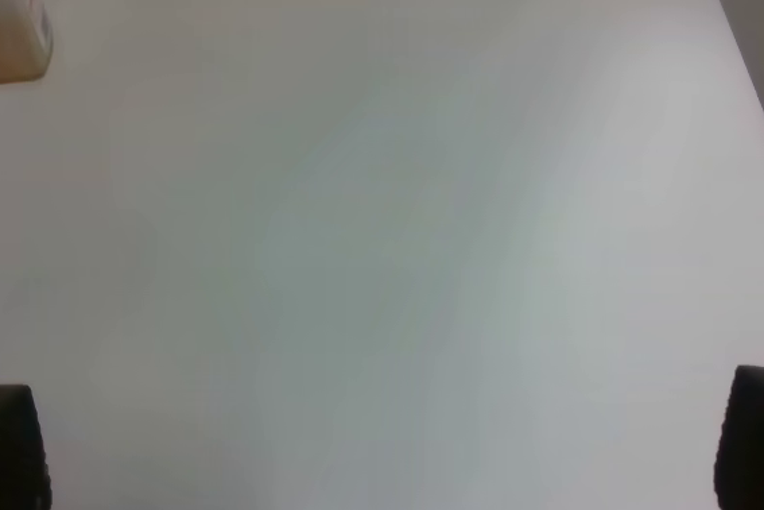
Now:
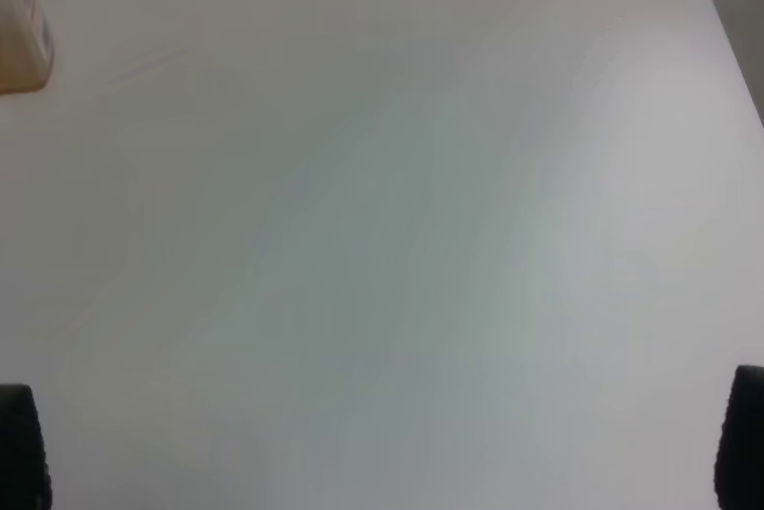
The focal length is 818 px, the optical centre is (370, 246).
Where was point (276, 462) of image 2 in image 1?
[274, 452]
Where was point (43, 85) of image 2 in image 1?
[42, 74]
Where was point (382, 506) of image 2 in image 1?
[379, 496]
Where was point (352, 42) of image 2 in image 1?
[352, 32]
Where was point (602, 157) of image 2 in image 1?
[603, 148]
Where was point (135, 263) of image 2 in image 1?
[134, 253]
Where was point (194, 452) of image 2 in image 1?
[192, 442]
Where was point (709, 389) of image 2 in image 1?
[708, 380]
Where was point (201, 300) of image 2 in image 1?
[200, 290]
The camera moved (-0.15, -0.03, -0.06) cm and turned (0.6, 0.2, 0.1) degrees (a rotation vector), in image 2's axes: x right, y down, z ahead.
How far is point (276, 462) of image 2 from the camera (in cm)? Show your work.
Same point in image 1: (274, 452)
Lens distortion: small
Without the rotation = (274, 452) rotated by (-0.6, -0.2, -0.1) degrees = (271, 461)
Parallax in x = 271 − 276 = -5 px, too small to triangulate
Depth by eye ≈ 31.5 cm
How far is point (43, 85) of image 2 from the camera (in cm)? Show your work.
Same point in image 1: (42, 74)
Lens distortion: small
Without the rotation = (42, 74) rotated by (-0.6, -0.2, -0.1) degrees = (39, 83)
Parallax in x = 39 − 43 = -4 px, too small to triangulate
Depth by eye ≈ 42.9 cm
